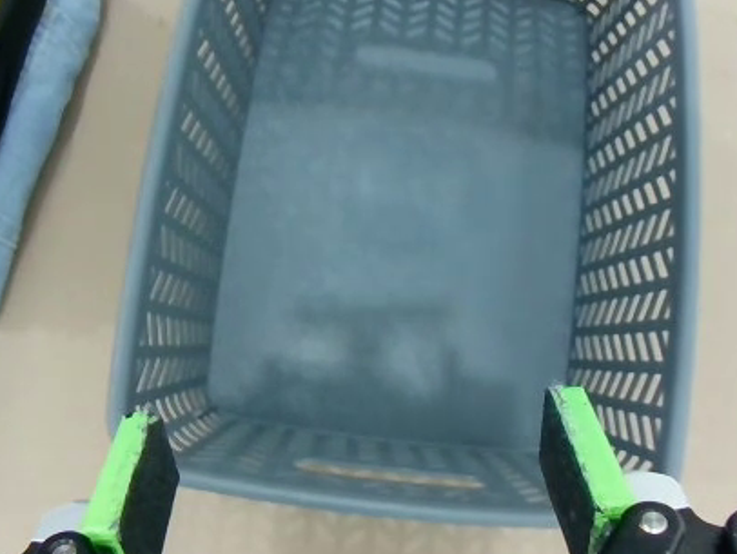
**If you measured straight from the surface at column 659, row 51 to the surface at column 269, row 173 with a ruler, what would you get in inches?**
8.6 inches

**If you measured straight from the surface at column 697, row 473 to the surface at column 327, row 298 with a ruler, what would you get in inches?**
9.9 inches

**If you measured straight from the surface at column 255, row 355 to the surface at column 694, row 86 with a ruler, what would you get in inches?**
10.2 inches

**If I'm looking through this camera, how far away is the surface at column 269, row 173 in inches?**
14.5 inches

**Is the distance from the camera to the surface at column 393, row 385 smaller than the distance from the camera to the surface at column 659, row 51? Return a boolean.**
False

**Please report the distance between the lens and the surface at column 697, row 473. (Unit: inches)**
14.2 inches

**The surface at column 255, row 355 is how far from the camera in inches?**
14.0 inches

